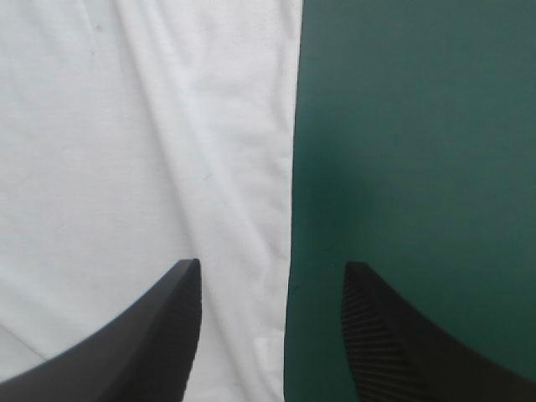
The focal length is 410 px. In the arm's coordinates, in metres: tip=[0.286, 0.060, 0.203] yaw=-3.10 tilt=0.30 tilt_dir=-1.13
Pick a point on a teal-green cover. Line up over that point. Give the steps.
Teal-green cover: at (419, 126)
Where the gripper would land: (293, 219)
Gap right in the image ≈ 0.068 m
Gap up in the image ≈ 0.055 m
Image right, in the arm's axes = (cos(yaw), sin(yaw)) = (cos(-3.10), sin(-3.10)) = (-0.999, -0.042)
Image up, in the arm's axes = (-sin(yaw), cos(yaw)) = (0.042, -0.999)
Move = gap right · image right + gap up · image up = 0.068 · (-0.999, -0.042) + 0.055 · (0.042, -0.999) = (-0.066, -0.058) m
New position = tip + move = (0.286, 0.060) + (-0.066, -0.058) = (0.220, 0.002) m
Distance to move = √((-0.066)² + (-0.058)²) = 0.088 m
Lined up to begin with (within 0.02 m)? 0.088 ≥ 0.02, so no
